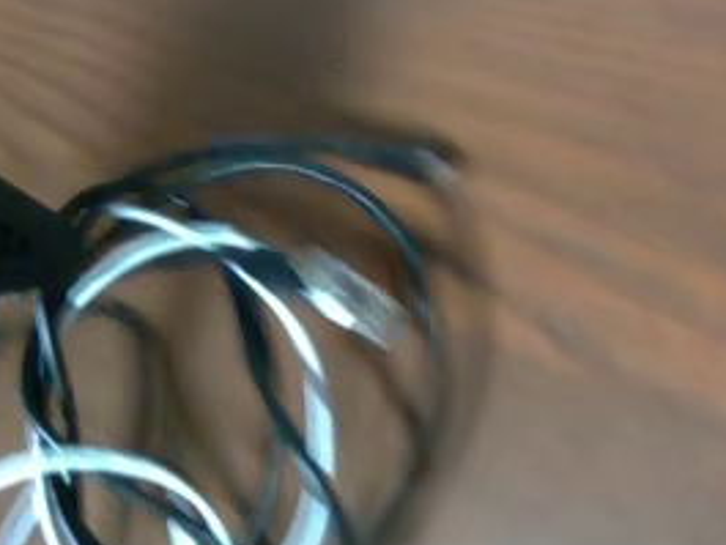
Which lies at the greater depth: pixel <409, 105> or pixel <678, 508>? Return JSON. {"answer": "pixel <409, 105>"}
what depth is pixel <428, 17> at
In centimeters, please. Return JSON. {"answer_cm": 27.9}
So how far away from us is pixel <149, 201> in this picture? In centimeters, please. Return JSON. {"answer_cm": 30.2}
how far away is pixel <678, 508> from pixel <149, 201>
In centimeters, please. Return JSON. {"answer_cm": 19.4}
